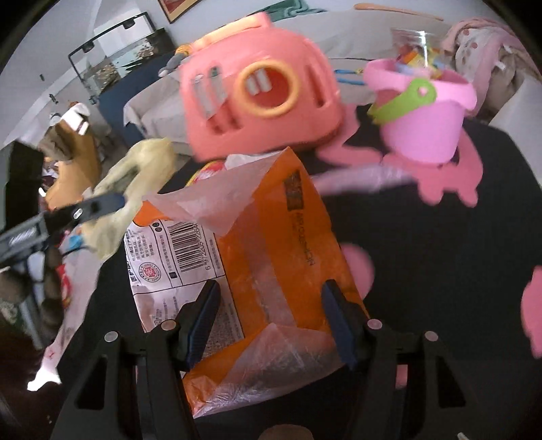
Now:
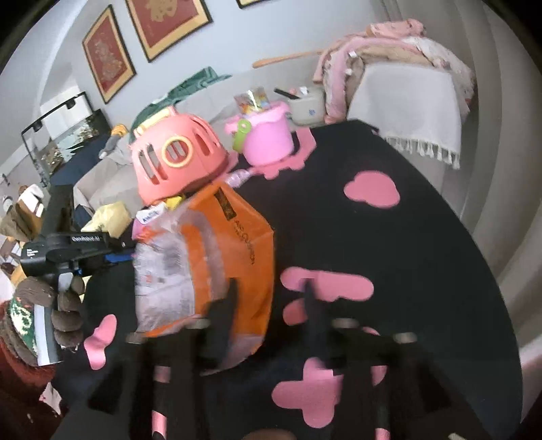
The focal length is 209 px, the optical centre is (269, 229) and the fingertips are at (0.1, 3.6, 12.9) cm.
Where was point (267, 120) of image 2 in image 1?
[458, 100]
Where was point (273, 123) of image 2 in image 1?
[462, 107]
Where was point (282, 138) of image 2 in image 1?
[456, 134]
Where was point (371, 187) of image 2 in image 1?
out of view
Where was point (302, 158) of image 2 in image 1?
[474, 183]
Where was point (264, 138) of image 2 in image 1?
[437, 123]
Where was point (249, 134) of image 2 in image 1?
[420, 107]
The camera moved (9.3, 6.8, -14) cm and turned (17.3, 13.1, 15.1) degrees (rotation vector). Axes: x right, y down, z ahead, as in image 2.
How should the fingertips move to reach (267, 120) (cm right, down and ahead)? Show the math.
Same point in image 1: (458, 100)
Lens distortion: too large to triangulate
Estimated depth ≈ 27.8 cm
Right of the camera ≈ -0.3 cm
Down from the camera ≈ -16.2 cm
Offset = (right, down, depth) − fingertips = (-0.3, -16.2, 27.8) − (0.1, 3.6, 12.9) = (-0.4, -19.8, 14.9) cm
Would closing now pinch that exact spot? no
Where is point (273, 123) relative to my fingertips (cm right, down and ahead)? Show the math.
Same point in image 1: (462, 107)
Lens distortion: too large to triangulate
Estimated depth ≈ 28.9 cm
Right of the camera ≈ 0.6 cm
Down from the camera ≈ -16.3 cm
Offset = (right, down, depth) − fingertips = (0.6, -16.3, 28.9) − (0.1, 3.6, 12.9) = (0.5, -19.9, 16.0) cm
Would closing now pinch that exact spot? no
